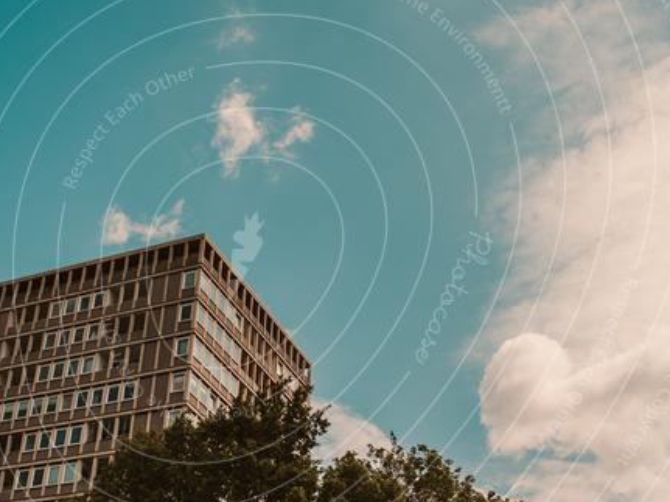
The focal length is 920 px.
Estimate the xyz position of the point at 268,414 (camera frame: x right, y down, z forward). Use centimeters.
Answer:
(-240, 586, 3282)

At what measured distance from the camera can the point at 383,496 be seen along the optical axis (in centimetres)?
2947

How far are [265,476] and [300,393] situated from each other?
14.2 ft

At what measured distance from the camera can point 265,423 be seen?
32.5 metres

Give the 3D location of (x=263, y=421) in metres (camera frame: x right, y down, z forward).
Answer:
(-2.55, 6.10, 32.60)

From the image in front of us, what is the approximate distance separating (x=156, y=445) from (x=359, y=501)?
882 cm

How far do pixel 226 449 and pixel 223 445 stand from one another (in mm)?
762

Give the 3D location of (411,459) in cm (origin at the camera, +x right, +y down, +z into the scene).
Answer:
(280, 771, 3424)

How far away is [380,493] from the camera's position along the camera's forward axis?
96.7 feet

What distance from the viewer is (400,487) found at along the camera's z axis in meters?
30.6

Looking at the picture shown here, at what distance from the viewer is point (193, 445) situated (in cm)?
3311

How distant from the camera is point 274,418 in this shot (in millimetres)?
32615

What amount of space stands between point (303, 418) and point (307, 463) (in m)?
1.98

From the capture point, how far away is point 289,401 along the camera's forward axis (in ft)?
111

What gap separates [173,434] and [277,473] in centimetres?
580

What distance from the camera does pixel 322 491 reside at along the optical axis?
3020 centimetres

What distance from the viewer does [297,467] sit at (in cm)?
3097
